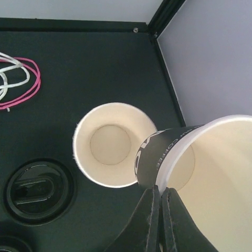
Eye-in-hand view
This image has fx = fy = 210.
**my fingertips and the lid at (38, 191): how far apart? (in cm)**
roughly 23.1 cm

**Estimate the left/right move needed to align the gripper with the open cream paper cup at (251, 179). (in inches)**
2.6 in right

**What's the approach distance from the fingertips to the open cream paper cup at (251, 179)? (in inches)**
roughly 1.8 in

